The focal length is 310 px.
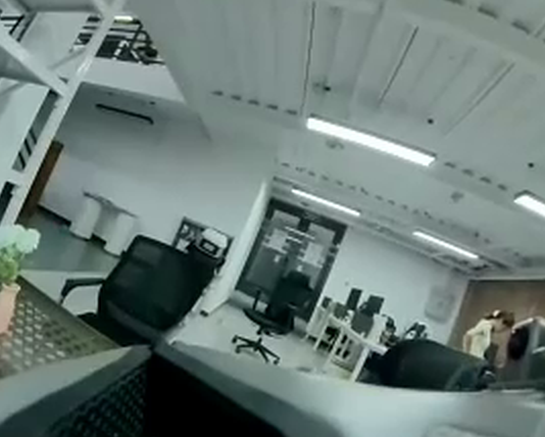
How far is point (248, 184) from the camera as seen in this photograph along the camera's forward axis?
4.764 metres

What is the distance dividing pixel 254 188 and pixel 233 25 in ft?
8.571

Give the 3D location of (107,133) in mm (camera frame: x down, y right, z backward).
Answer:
(-1478, -2722, -4589)

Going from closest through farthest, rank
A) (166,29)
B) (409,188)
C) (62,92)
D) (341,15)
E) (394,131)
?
1. (62,92)
2. (341,15)
3. (166,29)
4. (394,131)
5. (409,188)

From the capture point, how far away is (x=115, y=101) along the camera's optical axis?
4.617 metres

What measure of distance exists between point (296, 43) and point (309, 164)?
9.014 ft

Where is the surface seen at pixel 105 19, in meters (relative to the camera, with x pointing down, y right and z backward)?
(-0.903, -0.669, -1.066)

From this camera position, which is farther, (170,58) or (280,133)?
(280,133)

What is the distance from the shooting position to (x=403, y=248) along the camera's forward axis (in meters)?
5.721

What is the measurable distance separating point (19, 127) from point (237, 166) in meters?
3.686

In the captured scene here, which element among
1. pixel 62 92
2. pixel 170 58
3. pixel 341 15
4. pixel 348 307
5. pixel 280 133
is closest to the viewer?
pixel 62 92

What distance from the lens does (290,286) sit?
170.97 inches

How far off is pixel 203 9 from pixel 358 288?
475.2 centimetres

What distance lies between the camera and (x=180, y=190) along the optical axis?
461.8cm

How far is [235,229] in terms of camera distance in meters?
4.664

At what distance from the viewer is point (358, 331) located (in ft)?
13.906

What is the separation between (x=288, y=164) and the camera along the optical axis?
5411mm

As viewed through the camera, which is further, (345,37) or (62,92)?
(345,37)

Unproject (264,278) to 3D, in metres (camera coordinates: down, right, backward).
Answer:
(1.008, -0.112, -5.315)

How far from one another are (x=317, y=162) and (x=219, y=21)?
2933mm

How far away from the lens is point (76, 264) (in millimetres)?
2927

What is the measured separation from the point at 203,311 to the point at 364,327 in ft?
7.345

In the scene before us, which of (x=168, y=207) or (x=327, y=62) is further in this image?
(x=168, y=207)
